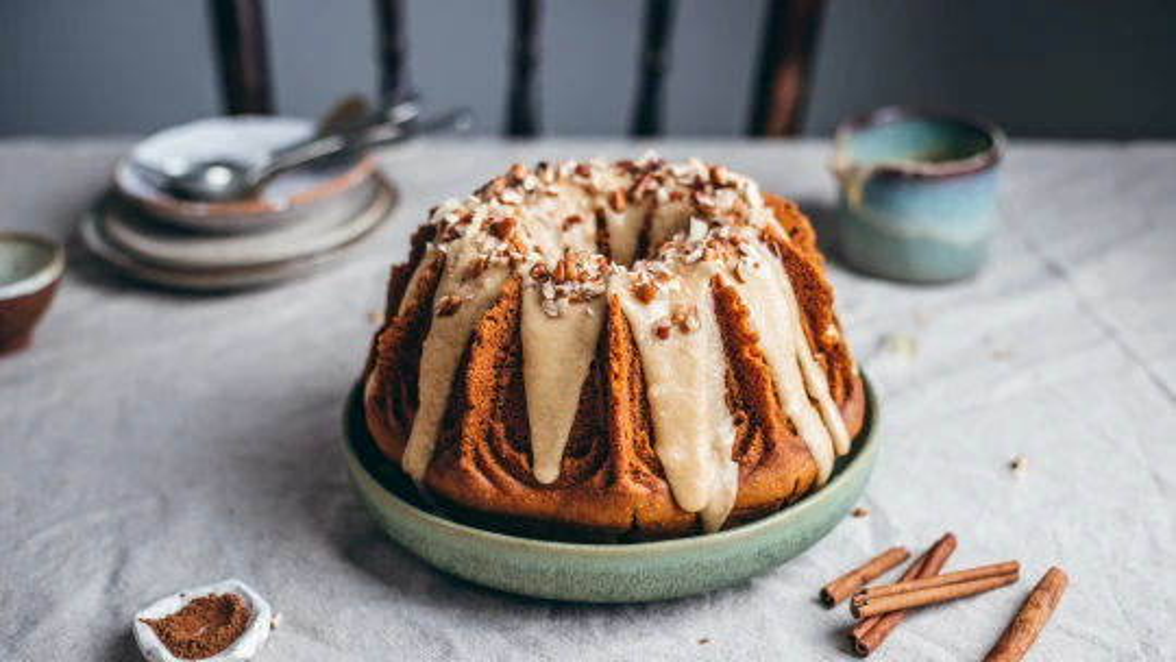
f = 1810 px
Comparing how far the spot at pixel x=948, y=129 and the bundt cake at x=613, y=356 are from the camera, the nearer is the bundt cake at x=613, y=356.
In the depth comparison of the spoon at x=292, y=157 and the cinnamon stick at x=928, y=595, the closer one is the cinnamon stick.
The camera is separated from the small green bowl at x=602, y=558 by 78.0 centimetres.
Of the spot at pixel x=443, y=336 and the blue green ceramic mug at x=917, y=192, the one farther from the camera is the blue green ceramic mug at x=917, y=192.
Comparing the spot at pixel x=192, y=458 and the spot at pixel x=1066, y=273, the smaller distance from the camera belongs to the spot at pixel x=192, y=458.
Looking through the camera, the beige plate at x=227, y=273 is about 107.6 centimetres away.
